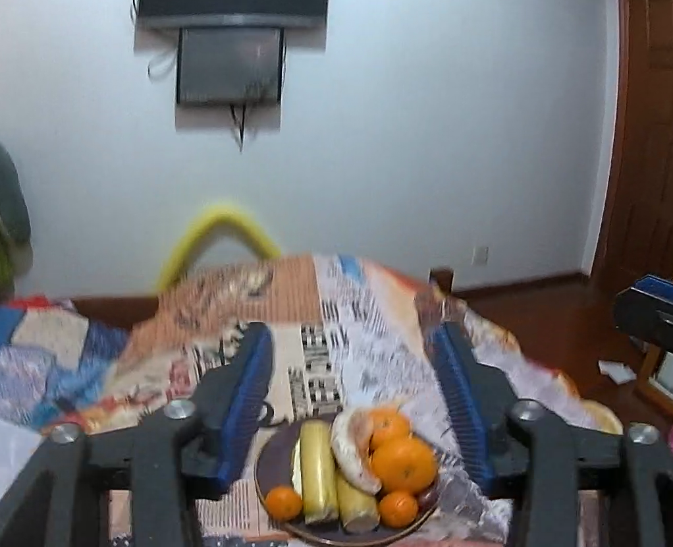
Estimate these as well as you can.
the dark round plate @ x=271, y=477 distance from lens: 38.3 cm
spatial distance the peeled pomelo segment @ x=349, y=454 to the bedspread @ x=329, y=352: 30.7 cm
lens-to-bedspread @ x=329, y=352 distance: 66.4 cm
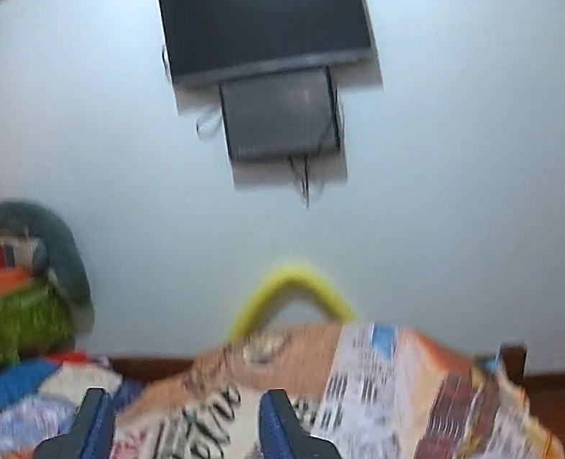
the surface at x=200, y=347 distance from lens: 176.5 cm
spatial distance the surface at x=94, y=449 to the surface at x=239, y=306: 165.9 cm
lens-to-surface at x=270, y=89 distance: 149.4 cm
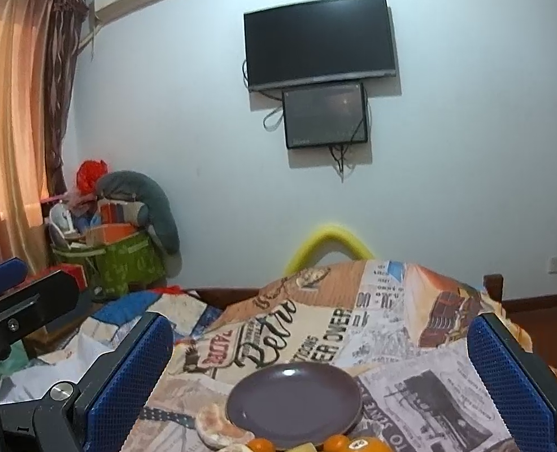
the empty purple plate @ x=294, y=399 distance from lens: 47.3 cm
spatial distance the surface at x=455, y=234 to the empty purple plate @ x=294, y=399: 142.1 cm
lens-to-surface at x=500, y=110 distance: 138.7 cm
